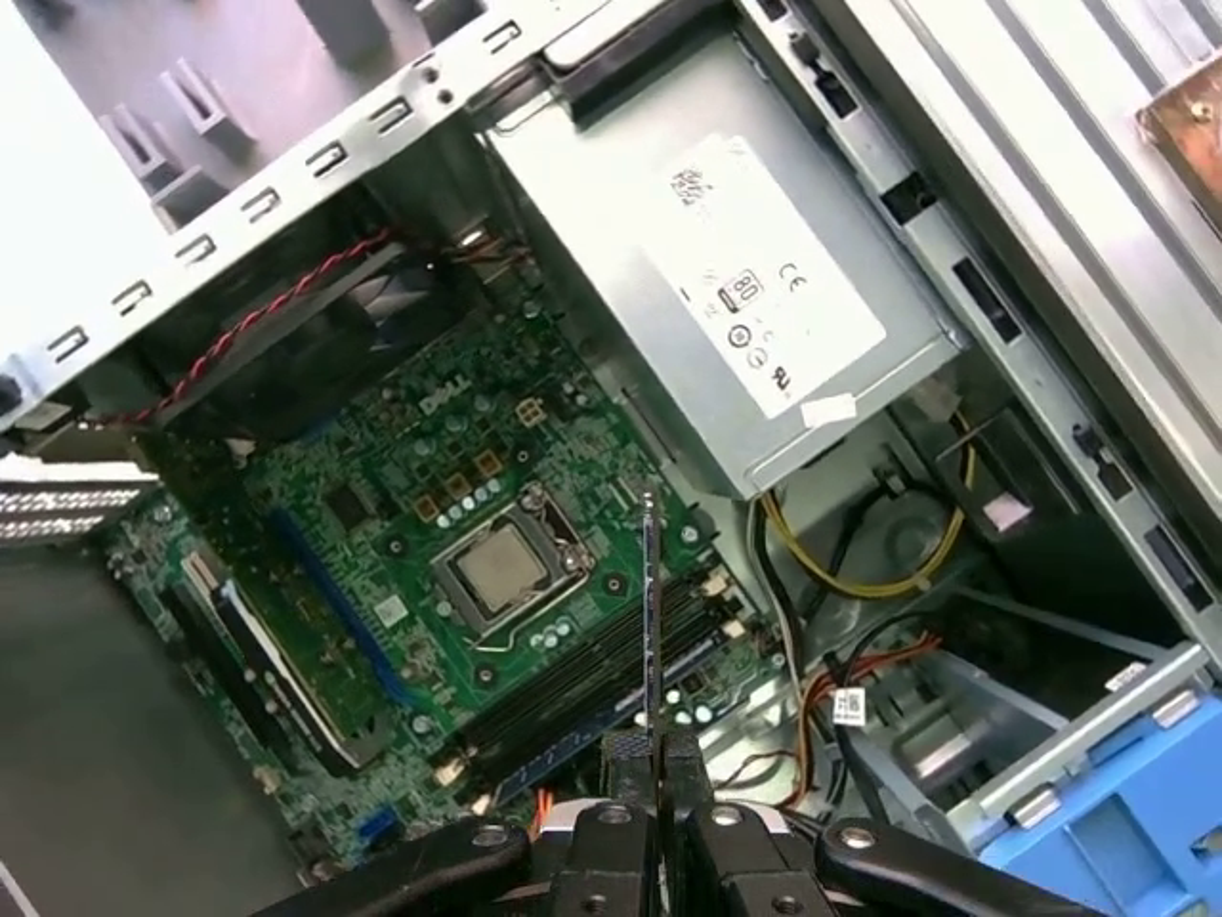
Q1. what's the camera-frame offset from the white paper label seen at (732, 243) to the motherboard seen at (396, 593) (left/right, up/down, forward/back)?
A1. 137mm to the left, 126mm down and 141mm forward

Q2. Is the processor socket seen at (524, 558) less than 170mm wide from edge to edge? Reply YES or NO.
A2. YES

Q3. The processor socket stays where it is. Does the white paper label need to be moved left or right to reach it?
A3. Left

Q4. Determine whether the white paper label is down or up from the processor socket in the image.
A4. Up

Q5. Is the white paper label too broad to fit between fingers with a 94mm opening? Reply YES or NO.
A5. NO

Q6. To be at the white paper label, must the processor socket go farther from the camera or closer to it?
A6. Closer

